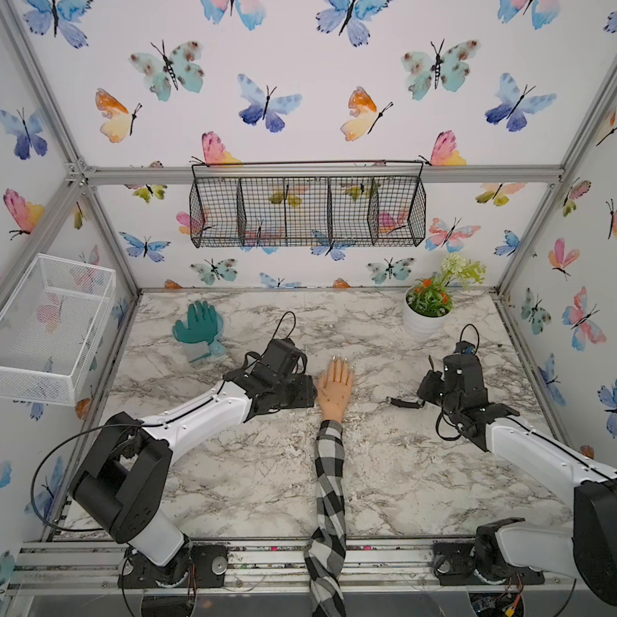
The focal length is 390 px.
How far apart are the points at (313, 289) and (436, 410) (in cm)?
53.9
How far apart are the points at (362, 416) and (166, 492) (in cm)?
48.2
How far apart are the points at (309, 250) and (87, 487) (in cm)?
86.7
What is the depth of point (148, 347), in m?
1.10
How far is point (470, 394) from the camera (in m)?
0.69
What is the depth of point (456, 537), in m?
0.80
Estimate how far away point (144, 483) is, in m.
0.44
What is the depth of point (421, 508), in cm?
83.0
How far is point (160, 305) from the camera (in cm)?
120.3
